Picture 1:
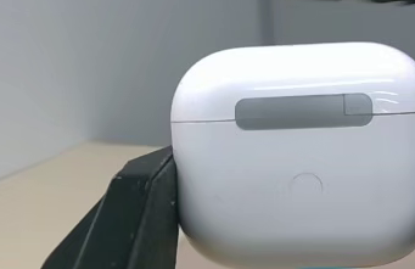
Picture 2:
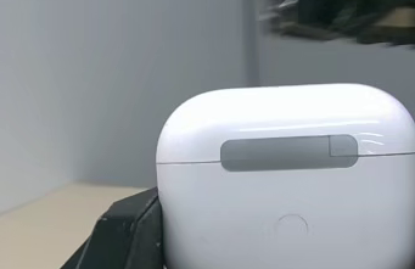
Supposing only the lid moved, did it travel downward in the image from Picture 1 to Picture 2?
yes
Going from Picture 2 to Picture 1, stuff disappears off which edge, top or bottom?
top
